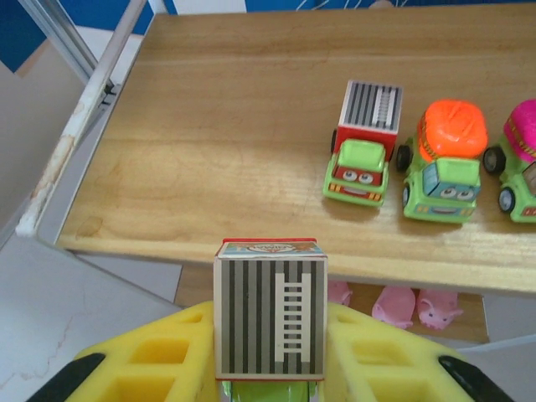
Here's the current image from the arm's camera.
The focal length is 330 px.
1. The striped truck at pixel (363, 138) is on the left or the right of the end effector?
[A] left
[B] right
[B]
2. move needed by the fingertips to reach the orange-topped toy at pixel (440, 162), gripper frame
[A] 7.1 cm left; 2.5 cm down; 6.3 cm forward
[B] 7.1 cm right; 2.5 cm up; 6.3 cm forward
[C] 7.1 cm right; 2.5 cm down; 6.3 cm forward
[D] 7.1 cm left; 2.5 cm up; 6.3 cm forward
[B]
3. distance from camera to the striped truck at pixel (363, 138)?
[A] 31.0 cm
[B] 137.8 cm
[C] 14.7 cm
[D] 65.4 cm
[C]
